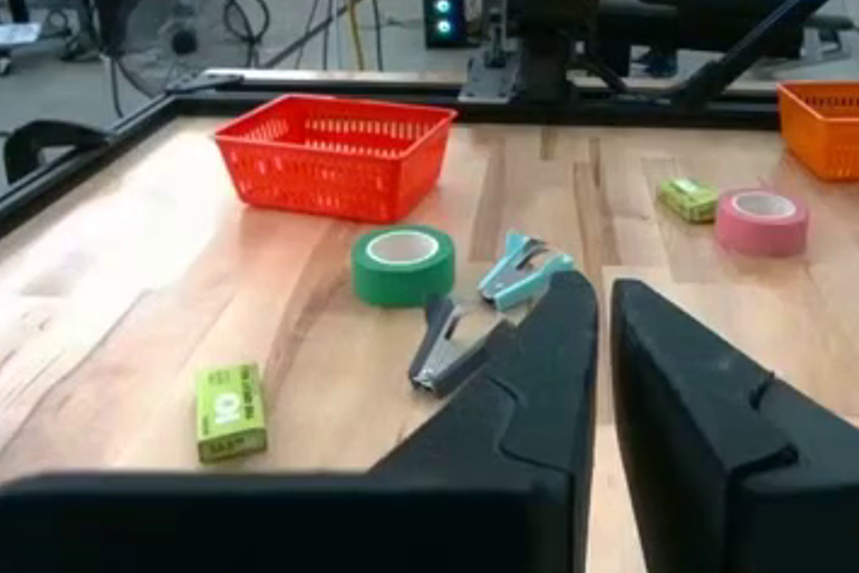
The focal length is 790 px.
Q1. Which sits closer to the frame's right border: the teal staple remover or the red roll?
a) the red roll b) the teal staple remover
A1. a)

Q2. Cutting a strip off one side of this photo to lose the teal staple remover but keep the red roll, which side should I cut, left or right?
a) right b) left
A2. b)

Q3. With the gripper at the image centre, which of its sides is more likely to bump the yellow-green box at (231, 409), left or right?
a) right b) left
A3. b)

